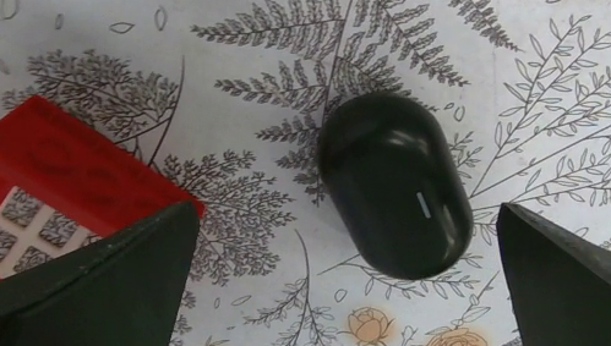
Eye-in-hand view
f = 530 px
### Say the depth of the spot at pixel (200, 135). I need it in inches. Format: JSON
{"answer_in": 6.9}

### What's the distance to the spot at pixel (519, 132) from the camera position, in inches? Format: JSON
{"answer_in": 6.5}

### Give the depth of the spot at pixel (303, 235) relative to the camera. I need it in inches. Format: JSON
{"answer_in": 7.6}

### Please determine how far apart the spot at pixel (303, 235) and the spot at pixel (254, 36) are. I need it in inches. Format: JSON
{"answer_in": 2.9}

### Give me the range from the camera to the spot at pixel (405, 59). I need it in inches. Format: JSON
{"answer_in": 6.1}

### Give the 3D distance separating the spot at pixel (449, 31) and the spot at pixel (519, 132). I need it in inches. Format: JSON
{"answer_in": 1.7}

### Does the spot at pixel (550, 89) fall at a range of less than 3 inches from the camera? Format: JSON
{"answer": false}

